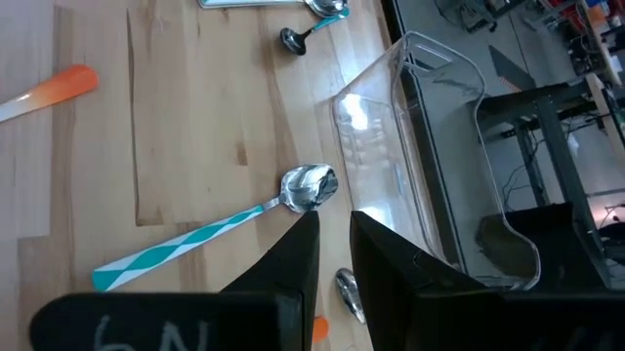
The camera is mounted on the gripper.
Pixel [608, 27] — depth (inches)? Close to 156.3 in.
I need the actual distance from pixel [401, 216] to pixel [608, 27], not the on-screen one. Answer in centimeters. 544.4 cm or so.
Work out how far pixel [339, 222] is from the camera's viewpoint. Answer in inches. It's about 12.6 in away.
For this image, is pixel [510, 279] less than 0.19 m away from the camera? No.
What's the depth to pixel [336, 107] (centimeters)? I'd say 36.4 cm.
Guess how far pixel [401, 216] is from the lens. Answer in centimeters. 38.3 cm.
